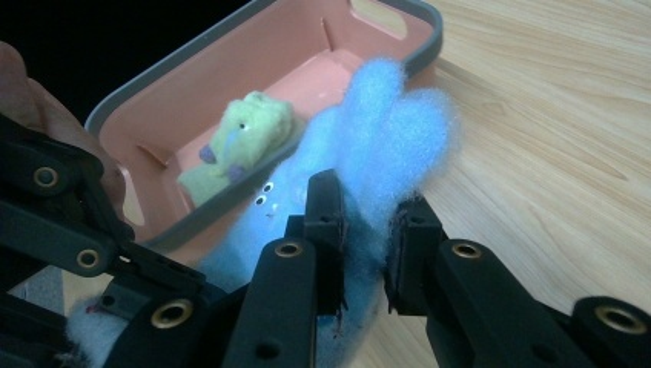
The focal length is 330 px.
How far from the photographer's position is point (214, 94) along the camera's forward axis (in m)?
0.349

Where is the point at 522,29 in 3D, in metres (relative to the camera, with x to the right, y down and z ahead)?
(0.191, -0.148, 0.319)

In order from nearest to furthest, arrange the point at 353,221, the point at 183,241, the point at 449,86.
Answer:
the point at 353,221 → the point at 183,241 → the point at 449,86

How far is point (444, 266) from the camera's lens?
6.7cm

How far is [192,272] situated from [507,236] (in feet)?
0.671

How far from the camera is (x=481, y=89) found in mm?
295

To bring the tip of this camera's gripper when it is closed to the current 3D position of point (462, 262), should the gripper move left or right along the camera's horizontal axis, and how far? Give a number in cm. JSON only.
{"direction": "right", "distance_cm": 1.8}

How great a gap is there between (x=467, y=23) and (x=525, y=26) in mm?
55

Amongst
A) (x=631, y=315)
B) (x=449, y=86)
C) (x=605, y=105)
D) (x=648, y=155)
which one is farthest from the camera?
(x=449, y=86)

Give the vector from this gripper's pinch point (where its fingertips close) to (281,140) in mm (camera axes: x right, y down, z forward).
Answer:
(-44, -42, 160)

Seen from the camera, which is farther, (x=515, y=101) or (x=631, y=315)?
(x=515, y=101)

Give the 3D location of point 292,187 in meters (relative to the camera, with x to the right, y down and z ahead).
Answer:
(-0.010, 0.001, 0.103)

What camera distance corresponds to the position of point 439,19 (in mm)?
232

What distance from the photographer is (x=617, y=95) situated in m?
0.254

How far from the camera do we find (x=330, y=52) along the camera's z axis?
379mm

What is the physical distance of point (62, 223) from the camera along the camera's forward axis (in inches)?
2.85

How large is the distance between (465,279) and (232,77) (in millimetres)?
338

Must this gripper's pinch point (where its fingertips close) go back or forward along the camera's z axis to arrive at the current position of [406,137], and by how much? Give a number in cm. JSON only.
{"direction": "back", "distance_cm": 2.3}

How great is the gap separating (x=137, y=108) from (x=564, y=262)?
1.197 ft

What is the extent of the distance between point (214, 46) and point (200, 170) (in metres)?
0.125

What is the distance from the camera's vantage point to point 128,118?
1.033ft

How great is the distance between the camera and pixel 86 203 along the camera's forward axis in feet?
0.252

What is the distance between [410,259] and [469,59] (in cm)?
30.4

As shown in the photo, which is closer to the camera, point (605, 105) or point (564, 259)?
point (564, 259)

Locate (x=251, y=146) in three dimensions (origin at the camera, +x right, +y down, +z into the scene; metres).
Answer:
(-0.059, -0.030, 0.268)

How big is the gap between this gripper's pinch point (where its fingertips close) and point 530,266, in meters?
0.160

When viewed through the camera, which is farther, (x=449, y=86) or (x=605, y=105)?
(x=449, y=86)
